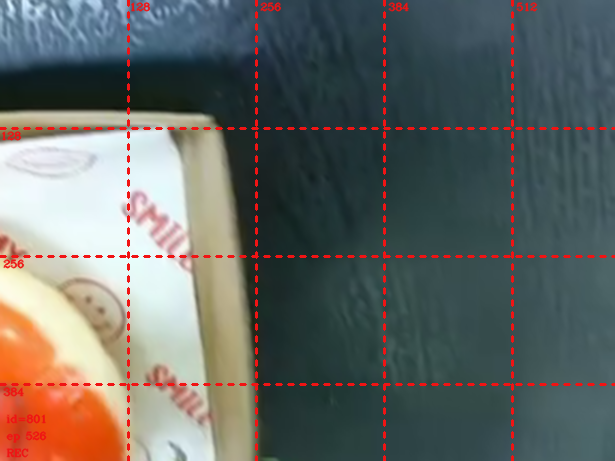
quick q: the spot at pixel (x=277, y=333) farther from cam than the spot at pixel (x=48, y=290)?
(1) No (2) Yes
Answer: 2
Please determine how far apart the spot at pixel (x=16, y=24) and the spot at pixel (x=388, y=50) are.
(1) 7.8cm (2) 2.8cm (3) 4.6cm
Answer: 1
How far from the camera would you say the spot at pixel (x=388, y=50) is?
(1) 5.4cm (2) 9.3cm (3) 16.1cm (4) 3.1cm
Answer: 3
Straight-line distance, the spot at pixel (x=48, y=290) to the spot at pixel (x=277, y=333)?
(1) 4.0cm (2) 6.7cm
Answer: 2
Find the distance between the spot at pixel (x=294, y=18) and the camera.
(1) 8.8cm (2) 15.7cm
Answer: 2
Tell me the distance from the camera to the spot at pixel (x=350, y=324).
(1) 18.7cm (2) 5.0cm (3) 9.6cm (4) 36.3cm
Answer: 1
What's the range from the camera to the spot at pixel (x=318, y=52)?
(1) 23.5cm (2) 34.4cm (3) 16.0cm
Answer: 3
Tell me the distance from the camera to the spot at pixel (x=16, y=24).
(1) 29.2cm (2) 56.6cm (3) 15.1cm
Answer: 3
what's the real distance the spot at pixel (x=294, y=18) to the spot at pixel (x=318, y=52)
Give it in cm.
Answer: 0.9cm
